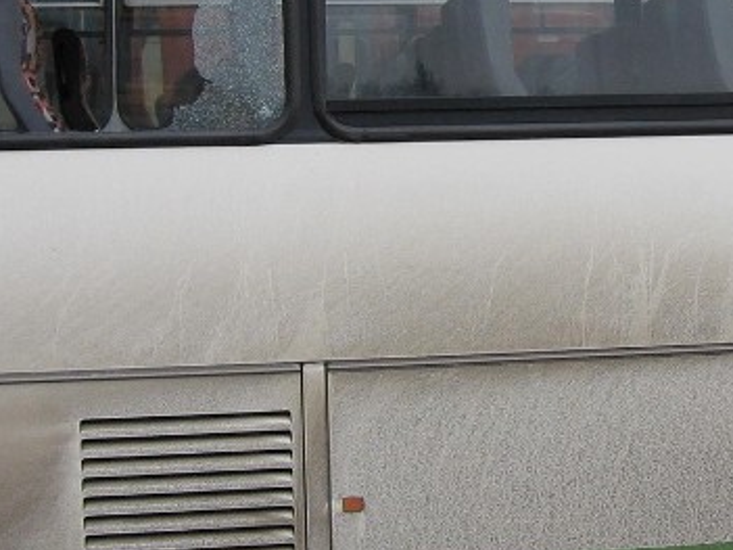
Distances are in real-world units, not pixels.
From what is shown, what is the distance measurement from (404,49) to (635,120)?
677 mm

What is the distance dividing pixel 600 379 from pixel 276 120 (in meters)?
1.14

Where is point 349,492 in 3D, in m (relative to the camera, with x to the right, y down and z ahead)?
(-0.04, 0.59, 4.53)

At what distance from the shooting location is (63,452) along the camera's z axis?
175 inches

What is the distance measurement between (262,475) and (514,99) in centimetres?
123

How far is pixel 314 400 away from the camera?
4.49 m

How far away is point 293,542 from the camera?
454 cm

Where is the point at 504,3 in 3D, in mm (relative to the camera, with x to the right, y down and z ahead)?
(382, -755, 4535)

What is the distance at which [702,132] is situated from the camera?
4554 millimetres

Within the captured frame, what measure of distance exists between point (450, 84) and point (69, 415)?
1.34 meters

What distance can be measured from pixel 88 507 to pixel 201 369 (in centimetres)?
47

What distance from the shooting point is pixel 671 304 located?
179 inches

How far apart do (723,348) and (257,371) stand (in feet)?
4.25

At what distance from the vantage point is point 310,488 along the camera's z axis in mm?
4526

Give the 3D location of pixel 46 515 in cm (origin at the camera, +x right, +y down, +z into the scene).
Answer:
(-83, 63, 448)

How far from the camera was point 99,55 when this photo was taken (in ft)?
15.7

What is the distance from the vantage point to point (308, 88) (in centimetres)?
447

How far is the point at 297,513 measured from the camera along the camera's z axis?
4.53 meters
